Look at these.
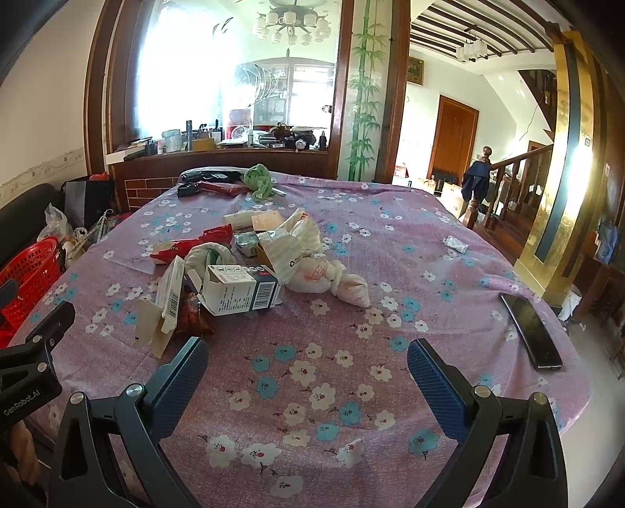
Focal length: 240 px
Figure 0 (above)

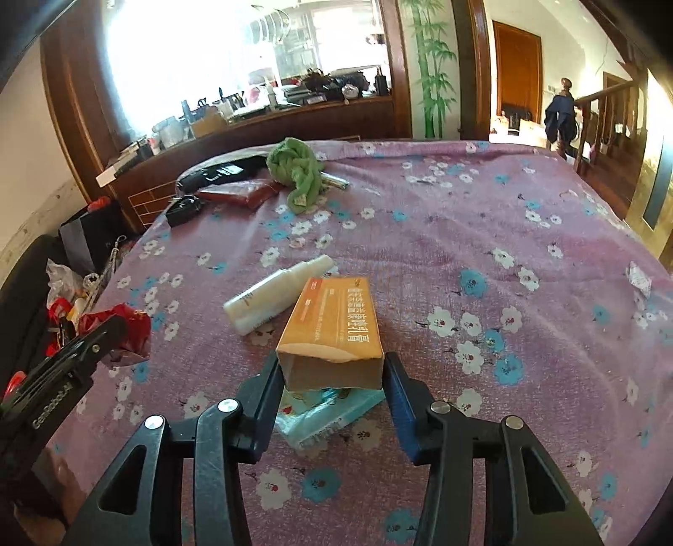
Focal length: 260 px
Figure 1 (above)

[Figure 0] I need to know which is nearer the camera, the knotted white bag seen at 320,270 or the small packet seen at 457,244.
The knotted white bag.
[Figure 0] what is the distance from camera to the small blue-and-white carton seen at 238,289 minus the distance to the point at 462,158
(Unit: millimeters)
-3551 millimetres.
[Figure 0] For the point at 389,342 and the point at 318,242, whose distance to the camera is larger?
The point at 318,242.
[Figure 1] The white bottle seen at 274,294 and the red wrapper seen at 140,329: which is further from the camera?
The white bottle.
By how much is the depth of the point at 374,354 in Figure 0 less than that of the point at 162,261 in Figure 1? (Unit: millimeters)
81 millimetres.
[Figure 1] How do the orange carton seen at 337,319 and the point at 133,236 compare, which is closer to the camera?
The orange carton seen at 337,319.
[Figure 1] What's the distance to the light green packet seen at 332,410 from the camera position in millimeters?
132 millimetres.
